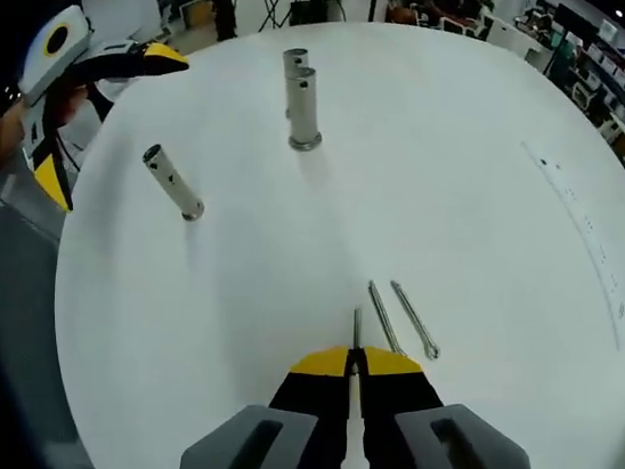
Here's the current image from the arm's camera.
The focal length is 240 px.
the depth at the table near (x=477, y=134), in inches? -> ~7.6 in
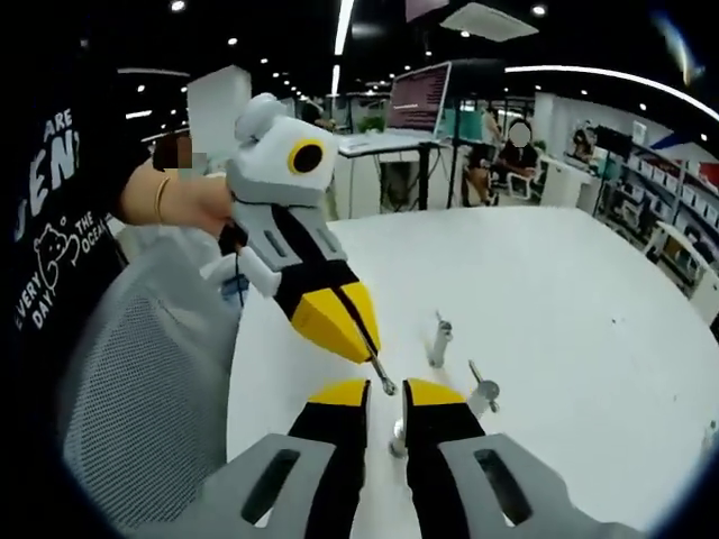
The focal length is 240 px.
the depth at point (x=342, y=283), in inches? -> ~5.8 in
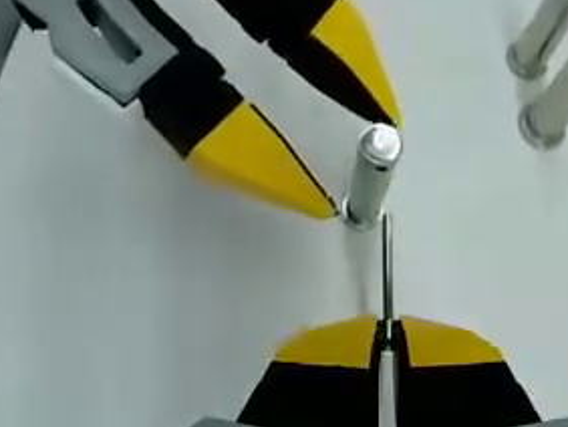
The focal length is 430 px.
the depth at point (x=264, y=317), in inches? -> ~6.7 in
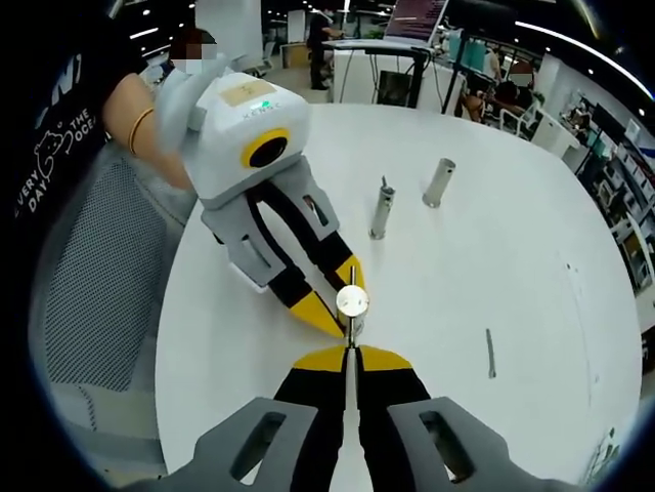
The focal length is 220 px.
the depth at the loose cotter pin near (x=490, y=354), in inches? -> ~6.2 in
